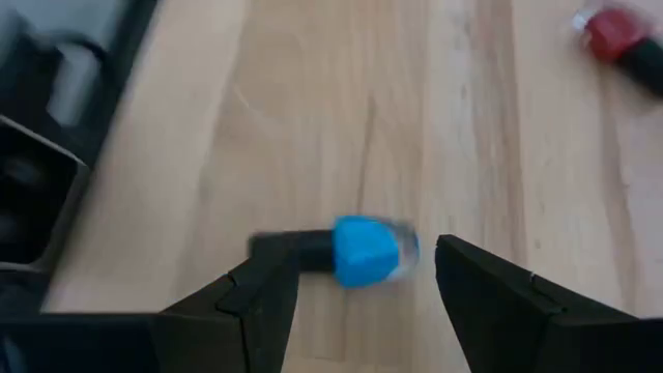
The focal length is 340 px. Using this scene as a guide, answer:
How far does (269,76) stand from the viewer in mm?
149

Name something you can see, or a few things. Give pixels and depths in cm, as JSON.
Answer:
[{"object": "blue nail polish bottle", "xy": [365, 249], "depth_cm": 11.4}, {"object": "dark cap", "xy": [316, 250], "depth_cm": 11.7}]

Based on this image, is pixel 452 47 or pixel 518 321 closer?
pixel 518 321

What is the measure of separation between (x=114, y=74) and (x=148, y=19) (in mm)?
32

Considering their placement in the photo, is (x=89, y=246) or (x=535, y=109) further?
(x=535, y=109)

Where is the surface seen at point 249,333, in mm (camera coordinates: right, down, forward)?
(-16, 27, 62)

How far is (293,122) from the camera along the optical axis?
14.3 cm

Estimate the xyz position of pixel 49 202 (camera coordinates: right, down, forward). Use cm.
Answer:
(-9.7, 0.5, 11.4)

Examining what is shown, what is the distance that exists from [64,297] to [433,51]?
180 millimetres

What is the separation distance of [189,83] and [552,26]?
0.588 ft

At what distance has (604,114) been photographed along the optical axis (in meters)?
0.154

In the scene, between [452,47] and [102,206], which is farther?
[452,47]

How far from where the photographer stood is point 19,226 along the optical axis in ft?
0.349

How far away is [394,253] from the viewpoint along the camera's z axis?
0.117 m

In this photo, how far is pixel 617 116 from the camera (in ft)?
0.505

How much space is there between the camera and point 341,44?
6.19 inches

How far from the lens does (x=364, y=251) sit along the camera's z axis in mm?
114

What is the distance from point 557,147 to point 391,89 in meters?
0.078
